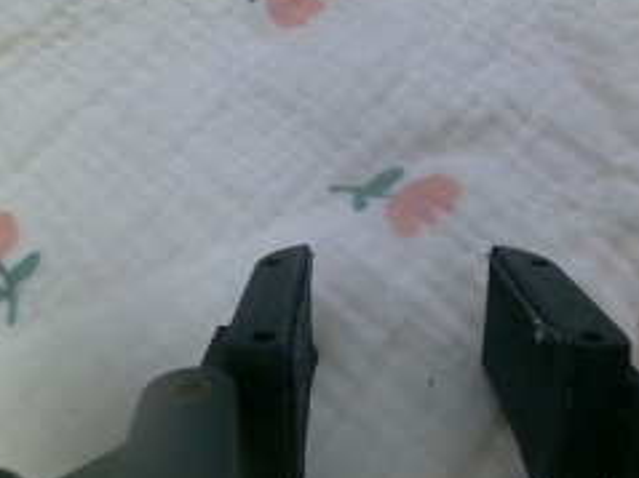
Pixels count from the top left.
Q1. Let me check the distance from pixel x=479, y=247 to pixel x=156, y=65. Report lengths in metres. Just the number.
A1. 0.098

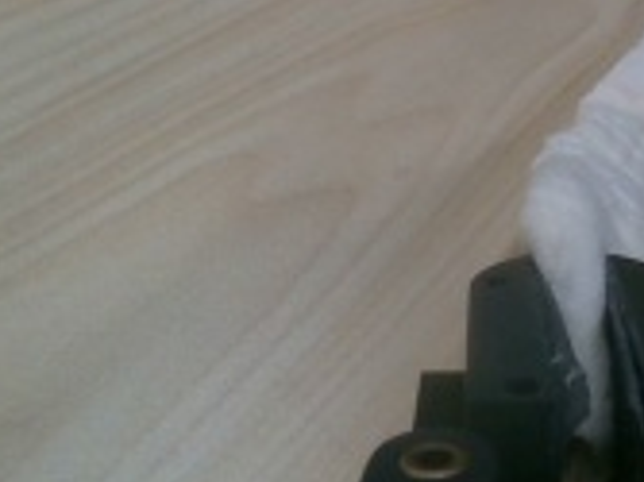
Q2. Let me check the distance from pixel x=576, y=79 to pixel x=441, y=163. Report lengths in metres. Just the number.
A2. 0.060

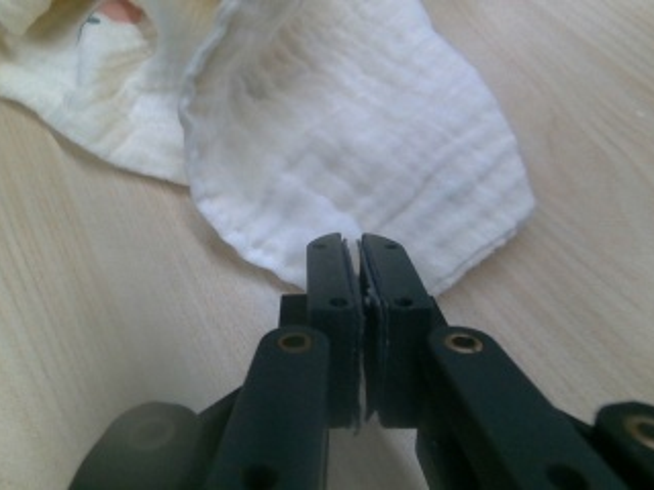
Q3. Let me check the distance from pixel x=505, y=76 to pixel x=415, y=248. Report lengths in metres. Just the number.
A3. 0.090

